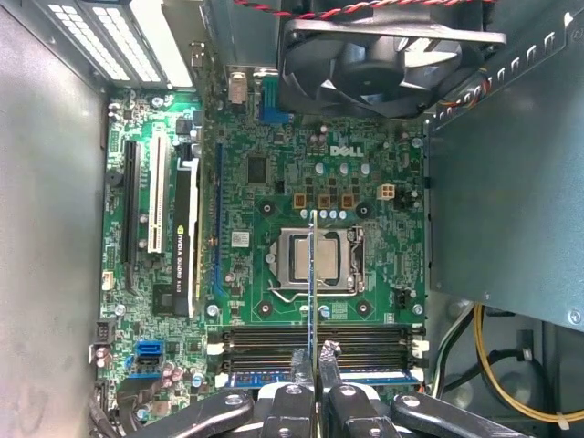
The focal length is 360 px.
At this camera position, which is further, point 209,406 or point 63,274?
point 63,274

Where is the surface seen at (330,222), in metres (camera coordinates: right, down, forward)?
(0.031, -0.001, 0.279)

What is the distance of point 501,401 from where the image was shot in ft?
0.79

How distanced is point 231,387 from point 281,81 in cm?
20.0

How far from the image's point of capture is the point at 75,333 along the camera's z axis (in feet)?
0.76

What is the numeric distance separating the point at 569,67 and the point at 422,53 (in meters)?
0.07

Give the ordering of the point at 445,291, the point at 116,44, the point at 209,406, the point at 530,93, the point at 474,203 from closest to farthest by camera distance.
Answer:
the point at 209,406
the point at 530,93
the point at 116,44
the point at 474,203
the point at 445,291

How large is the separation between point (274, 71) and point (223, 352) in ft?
0.65

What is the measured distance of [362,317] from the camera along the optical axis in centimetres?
27.9

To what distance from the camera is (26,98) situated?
183 millimetres

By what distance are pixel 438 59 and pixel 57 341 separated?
26.3cm

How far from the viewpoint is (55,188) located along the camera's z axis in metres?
0.21

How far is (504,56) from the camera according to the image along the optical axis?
0.21 metres

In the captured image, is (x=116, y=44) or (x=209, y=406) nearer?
(x=209, y=406)

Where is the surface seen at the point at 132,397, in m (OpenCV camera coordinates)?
(-0.098, 0.108, 0.222)

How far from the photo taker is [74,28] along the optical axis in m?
0.20

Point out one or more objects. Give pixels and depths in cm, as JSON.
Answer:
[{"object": "black fan", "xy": [387, 46], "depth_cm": 16.9}, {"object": "processor socket", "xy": [326, 259], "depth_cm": 27.2}]

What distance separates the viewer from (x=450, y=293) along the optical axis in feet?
0.87
